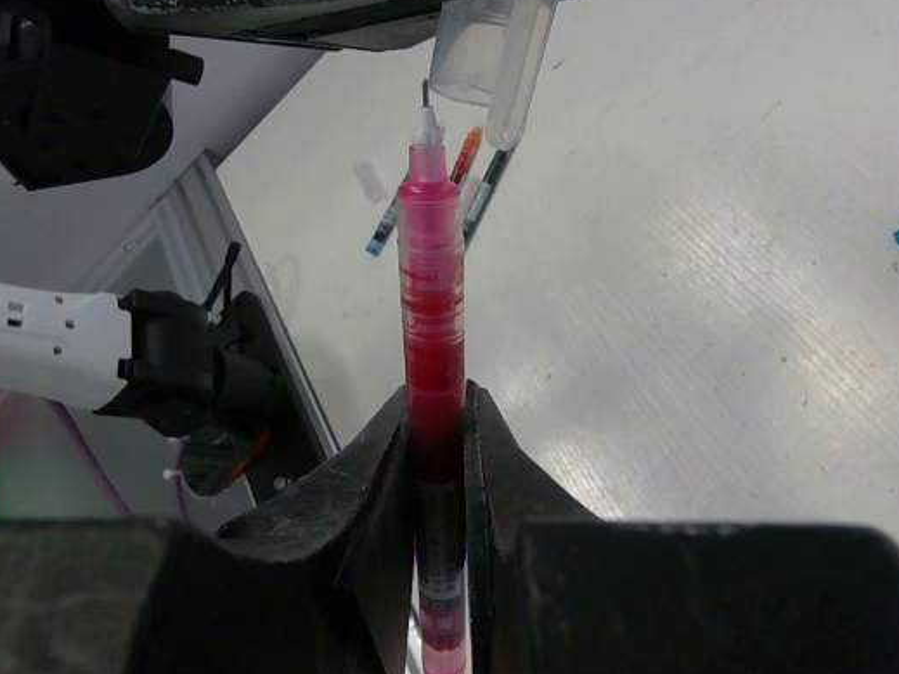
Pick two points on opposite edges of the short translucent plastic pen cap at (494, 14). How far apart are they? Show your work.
Physical size ≈ 1.3 cm
Opposite edges: (451, 3), (550, 29)
Size in the image = sqrt((550 - 451)^2 + (29 - 3)^2) = 102 px
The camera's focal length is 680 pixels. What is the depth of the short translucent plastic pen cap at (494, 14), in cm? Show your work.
Depth = focal length * physical size / size in the image = 680 * 1.3 / 102 = 8.7 cm
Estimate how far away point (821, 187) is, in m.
0.396
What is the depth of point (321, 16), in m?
0.104
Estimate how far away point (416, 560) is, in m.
0.130
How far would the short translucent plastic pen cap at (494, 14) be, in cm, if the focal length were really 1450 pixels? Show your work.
Depth = focal length * physical size / size in the image = 1450 * 1.3 / 102 = 18.5 cm
